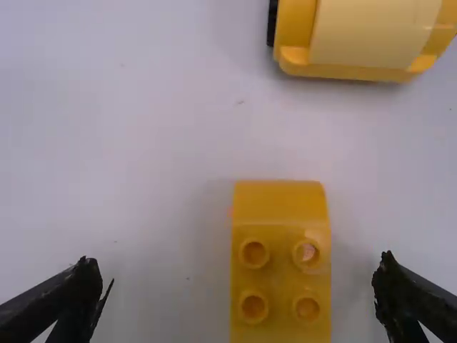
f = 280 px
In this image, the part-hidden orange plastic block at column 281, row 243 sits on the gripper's right.
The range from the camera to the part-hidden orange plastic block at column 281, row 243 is 87 millimetres.
